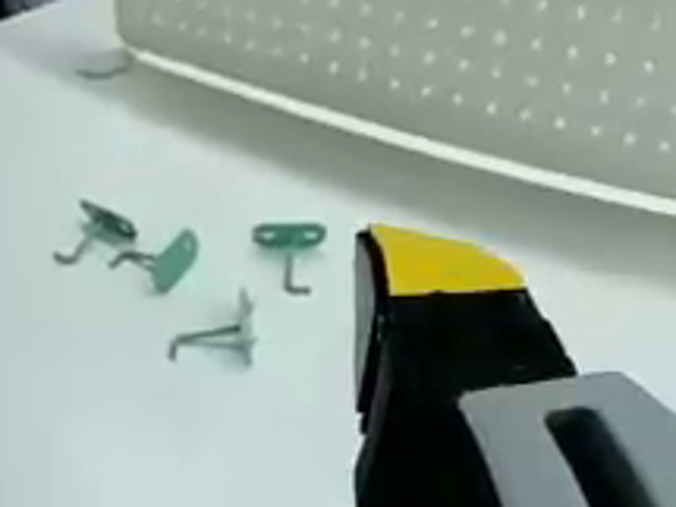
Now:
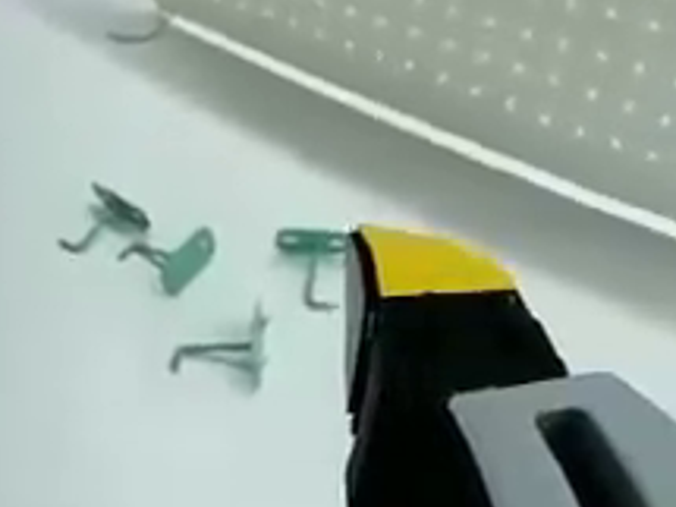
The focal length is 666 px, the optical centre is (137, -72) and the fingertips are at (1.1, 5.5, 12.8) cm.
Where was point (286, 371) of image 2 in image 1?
[273, 349]
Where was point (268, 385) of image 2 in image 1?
[259, 362]
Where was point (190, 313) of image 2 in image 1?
[179, 306]
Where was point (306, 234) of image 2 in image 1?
[282, 228]
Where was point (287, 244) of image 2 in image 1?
[265, 238]
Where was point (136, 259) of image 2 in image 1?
[127, 265]
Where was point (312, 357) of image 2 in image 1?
[298, 335]
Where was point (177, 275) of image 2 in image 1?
[166, 275]
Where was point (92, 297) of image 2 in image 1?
[85, 301]
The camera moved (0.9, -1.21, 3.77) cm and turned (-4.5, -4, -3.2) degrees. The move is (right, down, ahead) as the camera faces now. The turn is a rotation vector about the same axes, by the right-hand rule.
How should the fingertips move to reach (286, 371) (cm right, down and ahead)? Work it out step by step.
Same point in image 1: (273, 349)
Lens distortion: too large to triangulate
Depth by eye ≈ 25.3 cm
Right of the camera ≈ 6.9 cm
Down from the camera ≈ 20.5 cm
Offset = (right, down, depth) − fingertips = (6.9, 20.5, 25.3) − (1.1, 5.5, 12.8) = (5.8, 15.0, 12.5) cm
Between the fingers? no
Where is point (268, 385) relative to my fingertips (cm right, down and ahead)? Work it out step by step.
Same point in image 1: (259, 362)
Lens distortion: too large to triangulate
Depth by eye ≈ 24.7 cm
Right of the camera ≈ 6.0 cm
Down from the camera ≈ 20.8 cm
Offset = (right, down, depth) − fingertips = (6.0, 20.8, 24.7) − (1.1, 5.5, 12.8) = (4.9, 15.3, 11.9) cm
Between the fingers? no
